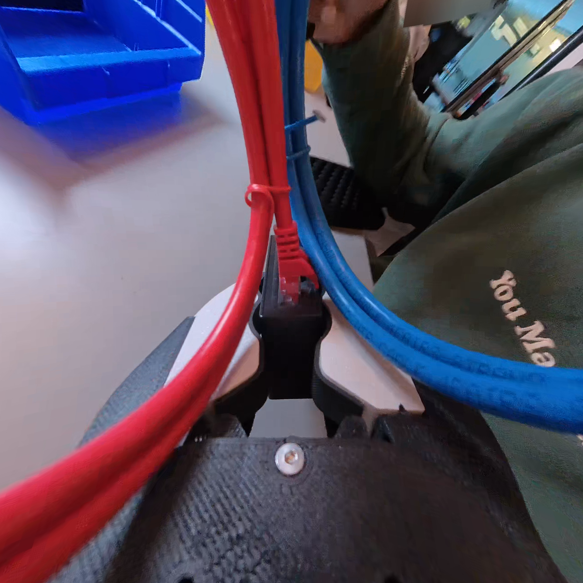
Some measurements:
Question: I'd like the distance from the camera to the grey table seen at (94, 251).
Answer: About 17.9 centimetres.

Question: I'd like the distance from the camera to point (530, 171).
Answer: About 22.5 centimetres.

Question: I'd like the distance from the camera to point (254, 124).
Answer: About 6.4 centimetres.

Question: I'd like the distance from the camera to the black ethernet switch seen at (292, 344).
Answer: About 9.3 centimetres.

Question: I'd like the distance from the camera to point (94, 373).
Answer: About 14.7 centimetres.

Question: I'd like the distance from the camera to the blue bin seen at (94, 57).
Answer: About 19.7 centimetres.

